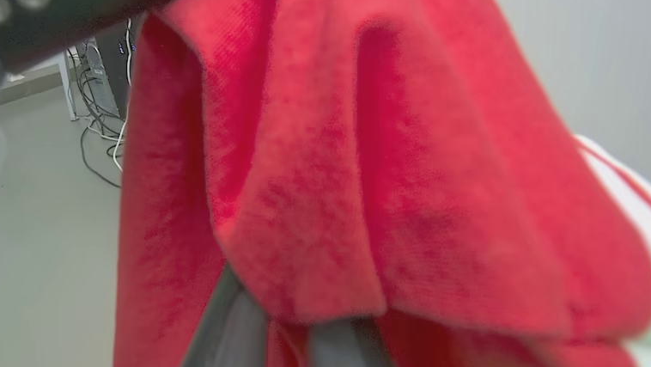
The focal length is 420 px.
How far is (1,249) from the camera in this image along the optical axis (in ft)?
3.246

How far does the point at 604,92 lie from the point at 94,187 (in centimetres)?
126.7

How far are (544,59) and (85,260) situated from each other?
976 millimetres

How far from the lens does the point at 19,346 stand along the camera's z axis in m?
0.732

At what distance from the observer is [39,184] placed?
1273 mm

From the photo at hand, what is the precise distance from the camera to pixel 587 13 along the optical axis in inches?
18.41

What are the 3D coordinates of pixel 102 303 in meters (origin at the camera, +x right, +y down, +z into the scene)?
(-0.448, 0.242, 0.812)

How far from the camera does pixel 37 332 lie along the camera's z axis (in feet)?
2.487

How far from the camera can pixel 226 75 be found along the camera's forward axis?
72mm

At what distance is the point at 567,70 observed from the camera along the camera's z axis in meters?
0.504

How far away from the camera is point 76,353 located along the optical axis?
0.712 metres

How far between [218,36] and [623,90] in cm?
54.6

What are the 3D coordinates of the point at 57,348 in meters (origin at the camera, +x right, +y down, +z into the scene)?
(-0.485, 0.300, 0.724)

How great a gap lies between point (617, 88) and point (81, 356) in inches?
35.05

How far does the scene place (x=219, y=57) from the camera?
0.070m

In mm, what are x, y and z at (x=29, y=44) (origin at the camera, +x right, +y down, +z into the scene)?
(-49, -23, 65)
